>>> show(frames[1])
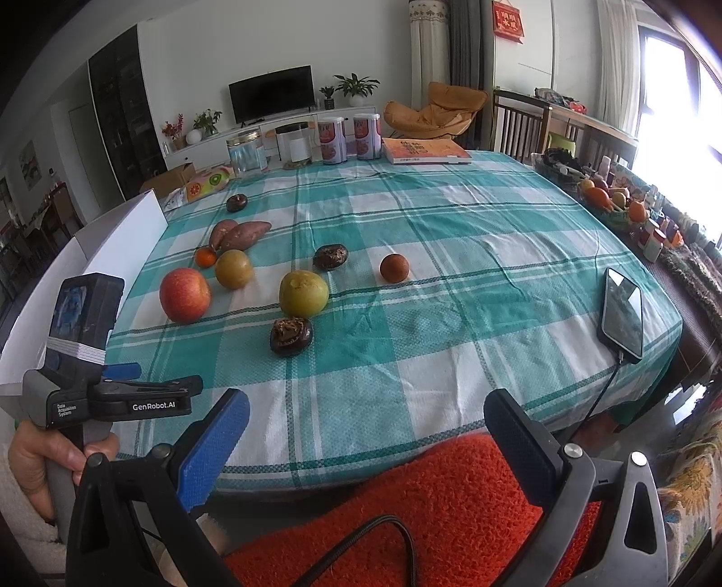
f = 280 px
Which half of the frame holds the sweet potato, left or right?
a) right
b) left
b
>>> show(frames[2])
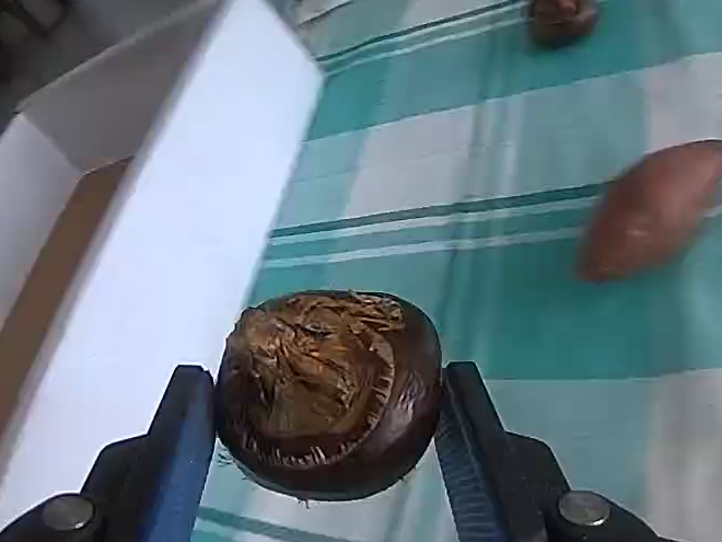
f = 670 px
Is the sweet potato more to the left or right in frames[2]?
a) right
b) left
a
